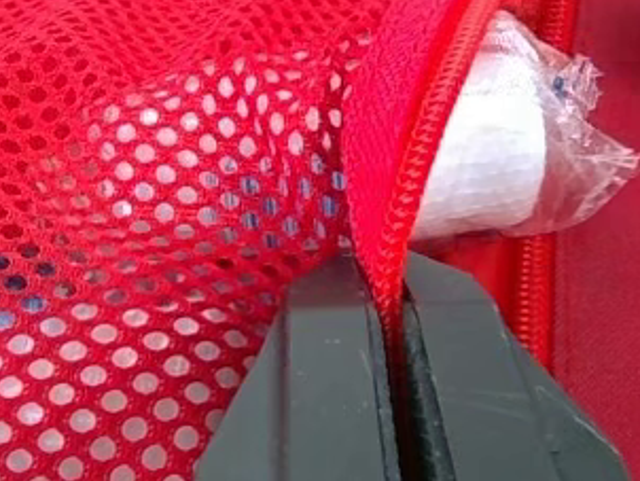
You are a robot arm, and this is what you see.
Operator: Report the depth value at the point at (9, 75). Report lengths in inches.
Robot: Depth: 5 in.
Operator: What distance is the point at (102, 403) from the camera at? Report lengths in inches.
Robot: It's 3 in away.
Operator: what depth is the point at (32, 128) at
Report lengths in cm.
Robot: It's 11 cm away.
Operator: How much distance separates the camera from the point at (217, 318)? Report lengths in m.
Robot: Its depth is about 0.10 m.
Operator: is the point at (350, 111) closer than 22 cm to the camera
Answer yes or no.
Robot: yes
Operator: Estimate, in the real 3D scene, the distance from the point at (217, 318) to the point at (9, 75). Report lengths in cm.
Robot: Estimated: 5 cm.
